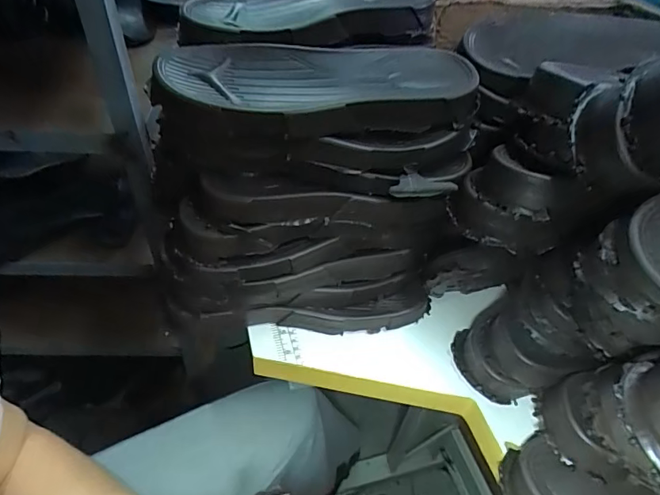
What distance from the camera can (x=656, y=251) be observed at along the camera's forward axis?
29.9cm

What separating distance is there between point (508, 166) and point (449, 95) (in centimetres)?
8.2

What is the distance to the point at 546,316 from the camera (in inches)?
16.60

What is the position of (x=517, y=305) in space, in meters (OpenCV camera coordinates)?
(0.182, 0.056, 0.447)

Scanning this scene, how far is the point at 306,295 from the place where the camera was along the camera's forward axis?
1.536 feet

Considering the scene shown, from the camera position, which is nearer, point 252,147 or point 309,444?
point 252,147

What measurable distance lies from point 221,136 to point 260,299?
0.169m

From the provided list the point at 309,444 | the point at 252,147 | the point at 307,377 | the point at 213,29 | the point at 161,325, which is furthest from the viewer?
the point at 161,325

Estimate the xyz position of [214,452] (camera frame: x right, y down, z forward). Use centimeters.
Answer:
(-13.8, 24.5, 53.3)

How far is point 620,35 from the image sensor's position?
52.3 cm

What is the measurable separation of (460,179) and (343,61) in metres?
0.159

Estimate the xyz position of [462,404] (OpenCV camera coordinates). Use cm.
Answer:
(13.4, 15.9, 46.2)

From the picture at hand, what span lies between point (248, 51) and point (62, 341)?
2.167 ft

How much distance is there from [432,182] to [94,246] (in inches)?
21.52

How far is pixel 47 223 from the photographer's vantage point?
28.00 inches

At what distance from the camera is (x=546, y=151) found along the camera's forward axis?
380 millimetres

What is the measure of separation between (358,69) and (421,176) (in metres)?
0.114

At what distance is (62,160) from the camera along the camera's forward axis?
75.4 centimetres

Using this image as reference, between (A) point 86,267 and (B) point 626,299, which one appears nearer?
(B) point 626,299

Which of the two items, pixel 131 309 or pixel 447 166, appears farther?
pixel 131 309

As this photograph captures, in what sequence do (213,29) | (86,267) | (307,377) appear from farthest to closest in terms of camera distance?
(86,267) > (307,377) > (213,29)

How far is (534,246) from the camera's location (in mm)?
449

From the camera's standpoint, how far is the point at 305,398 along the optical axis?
2.009ft
